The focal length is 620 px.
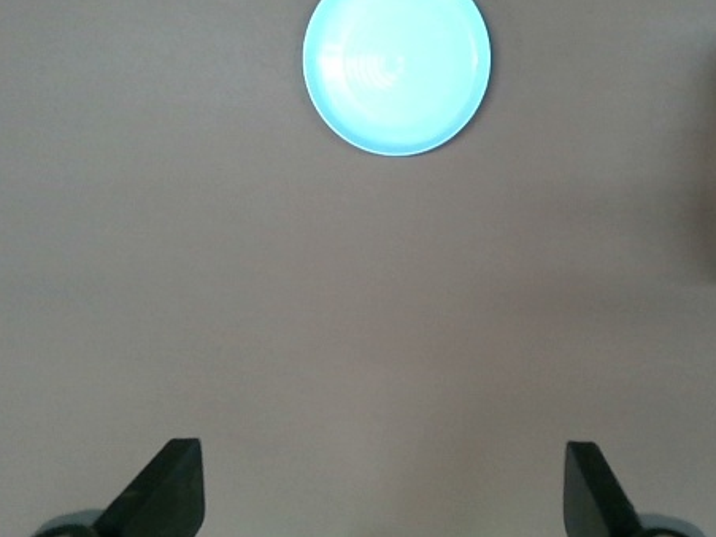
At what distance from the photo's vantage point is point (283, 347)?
701 mm

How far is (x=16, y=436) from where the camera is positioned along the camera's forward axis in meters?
0.777

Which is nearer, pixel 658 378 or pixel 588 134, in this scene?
pixel 588 134

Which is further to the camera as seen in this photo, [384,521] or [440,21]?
[384,521]

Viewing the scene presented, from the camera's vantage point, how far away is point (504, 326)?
659mm

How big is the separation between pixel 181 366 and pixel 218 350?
0.048 meters

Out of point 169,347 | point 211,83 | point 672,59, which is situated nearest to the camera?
point 672,59

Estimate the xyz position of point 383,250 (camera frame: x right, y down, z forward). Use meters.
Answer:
(0.028, -0.020, 0.659)

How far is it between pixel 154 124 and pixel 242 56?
0.390ft

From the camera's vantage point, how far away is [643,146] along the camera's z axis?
0.594 m

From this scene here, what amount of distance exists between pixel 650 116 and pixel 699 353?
26.1 centimetres

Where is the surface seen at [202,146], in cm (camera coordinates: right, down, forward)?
(-16.2, -12.8, 66.2)

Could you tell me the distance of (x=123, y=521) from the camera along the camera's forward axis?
123 mm

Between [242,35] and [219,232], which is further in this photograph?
[219,232]

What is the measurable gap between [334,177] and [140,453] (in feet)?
1.322

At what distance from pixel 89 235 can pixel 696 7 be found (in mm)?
674

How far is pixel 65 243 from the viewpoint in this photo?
710mm

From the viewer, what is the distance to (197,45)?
2.091 feet

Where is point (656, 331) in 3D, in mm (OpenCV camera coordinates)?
(321, 68, 636)

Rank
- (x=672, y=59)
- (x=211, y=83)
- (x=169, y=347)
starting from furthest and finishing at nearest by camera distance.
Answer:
(x=169, y=347), (x=211, y=83), (x=672, y=59)

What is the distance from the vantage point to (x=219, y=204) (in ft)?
2.210

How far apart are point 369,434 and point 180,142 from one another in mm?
382

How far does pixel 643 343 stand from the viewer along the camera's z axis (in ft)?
2.103
